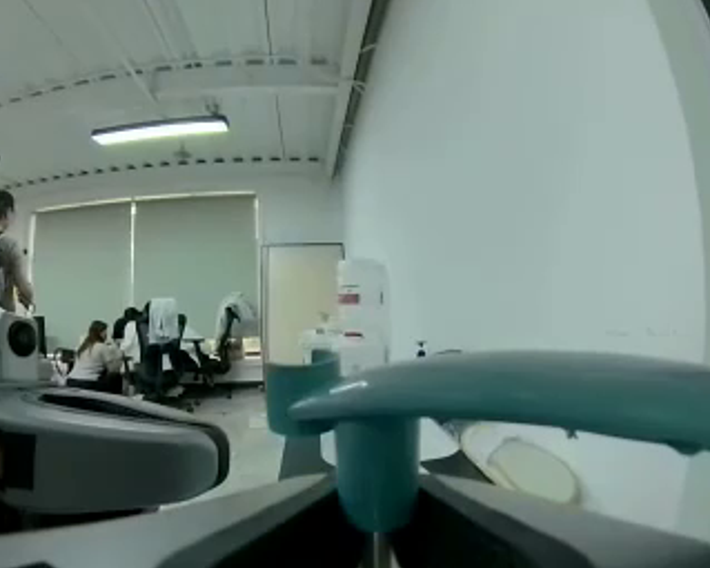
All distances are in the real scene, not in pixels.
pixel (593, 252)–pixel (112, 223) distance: 5.217 metres
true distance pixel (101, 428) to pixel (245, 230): 4.429 metres
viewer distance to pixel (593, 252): 0.442 metres
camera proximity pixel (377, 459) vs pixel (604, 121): Pixel (377, 459)
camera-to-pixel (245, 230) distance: 4.247 metres
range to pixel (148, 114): 2.901 metres
